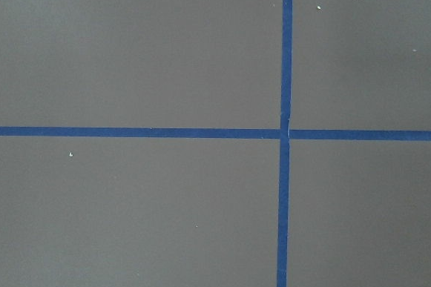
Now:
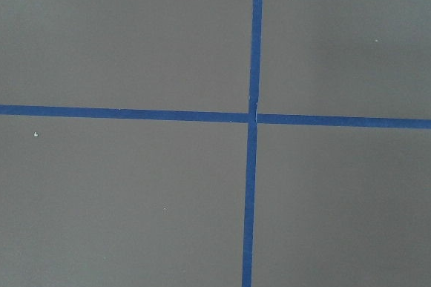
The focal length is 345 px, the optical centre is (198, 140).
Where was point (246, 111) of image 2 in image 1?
[278, 127]
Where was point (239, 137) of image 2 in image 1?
[271, 154]
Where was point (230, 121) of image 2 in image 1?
[261, 138]
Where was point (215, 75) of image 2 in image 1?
[245, 91]
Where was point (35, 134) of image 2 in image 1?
[71, 154]
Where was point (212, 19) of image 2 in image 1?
[241, 35]
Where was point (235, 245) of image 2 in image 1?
[269, 264]
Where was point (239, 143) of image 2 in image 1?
[271, 160]
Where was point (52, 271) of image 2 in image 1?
out of view
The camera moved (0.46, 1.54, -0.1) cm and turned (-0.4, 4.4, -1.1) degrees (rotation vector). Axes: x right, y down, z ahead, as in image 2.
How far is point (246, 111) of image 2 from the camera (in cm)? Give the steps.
Same point in image 1: (278, 127)
Lens distortion: small
Corrected for the turn = (278, 127) rotated by (0.4, -4.4, 1.1) degrees = (251, 126)
Parallax in y = 126 - 111 = 15 px
Pixels from centre = 126 - 140 = -14 px
Depth = (focal length · move down - pixels from centre · move ahead) / parallax = (345 · 1.54 - (-14) · (-0.1)) / 15 = (531.3 - 1.4) / 15 = 529.9 / 15 = 35.3 cm
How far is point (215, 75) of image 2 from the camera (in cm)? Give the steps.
Same point in image 1: (245, 91)
Lens distortion: small
Corrected for the turn = (245, 91) rotated by (0.4, -4.4, 1.1) degrees = (219, 90)
Parallax in y = 90 - 75 = 15 px
Pixels from centre = 90 - 140 = -50 px
Depth = (focal length · move down - pixels from centre · move ahead) / parallax = (345 · 1.54 - (-50) · (-0.1)) / 15 = (531.3 - 5) / 15 = 526.3 / 15 = 35.1 cm
